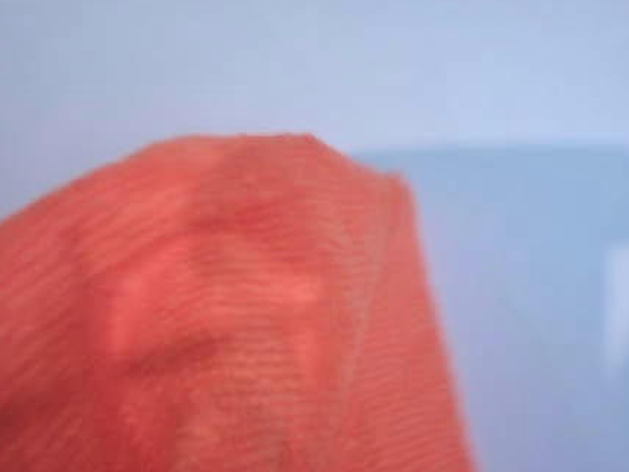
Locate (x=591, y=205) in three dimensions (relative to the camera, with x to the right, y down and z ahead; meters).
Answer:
(0.071, -0.008, 0.177)

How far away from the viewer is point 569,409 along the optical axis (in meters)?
0.166

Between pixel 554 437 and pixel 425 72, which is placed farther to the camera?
pixel 425 72

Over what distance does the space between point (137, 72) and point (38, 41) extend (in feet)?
0.122

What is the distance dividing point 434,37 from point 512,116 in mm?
32

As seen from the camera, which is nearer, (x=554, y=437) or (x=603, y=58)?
(x=554, y=437)

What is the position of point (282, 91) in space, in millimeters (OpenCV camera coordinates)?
(-9, -42, 198)

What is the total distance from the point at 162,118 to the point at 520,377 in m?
0.125

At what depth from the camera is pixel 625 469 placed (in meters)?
0.161

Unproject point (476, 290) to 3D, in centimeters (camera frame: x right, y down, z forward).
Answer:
(4.2, 1.4, 17.6)

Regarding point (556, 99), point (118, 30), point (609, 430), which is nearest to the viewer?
point (609, 430)

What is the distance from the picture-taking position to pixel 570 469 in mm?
163

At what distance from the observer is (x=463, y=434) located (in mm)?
167

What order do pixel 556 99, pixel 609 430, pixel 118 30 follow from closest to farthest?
1. pixel 609 430
2. pixel 556 99
3. pixel 118 30

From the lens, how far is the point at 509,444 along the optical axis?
0.166m

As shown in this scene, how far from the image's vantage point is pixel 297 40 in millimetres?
201

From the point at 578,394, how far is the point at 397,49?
0.105 m

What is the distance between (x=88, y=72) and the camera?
21.0 cm

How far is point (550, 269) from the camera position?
0.174 meters

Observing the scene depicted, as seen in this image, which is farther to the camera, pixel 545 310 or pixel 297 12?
pixel 297 12

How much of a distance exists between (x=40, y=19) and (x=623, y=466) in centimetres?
21.2

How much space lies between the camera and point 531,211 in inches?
7.03
